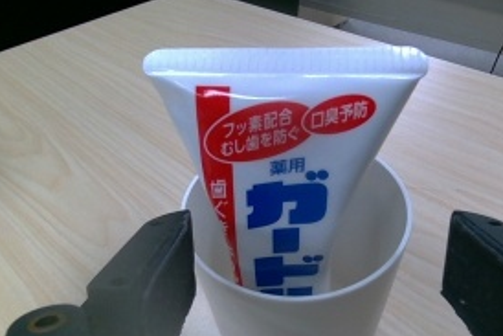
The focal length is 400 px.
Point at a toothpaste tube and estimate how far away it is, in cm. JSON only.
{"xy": [283, 112], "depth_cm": 8.6}
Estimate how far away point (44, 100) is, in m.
0.387
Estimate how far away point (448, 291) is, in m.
0.100
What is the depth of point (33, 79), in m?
0.417
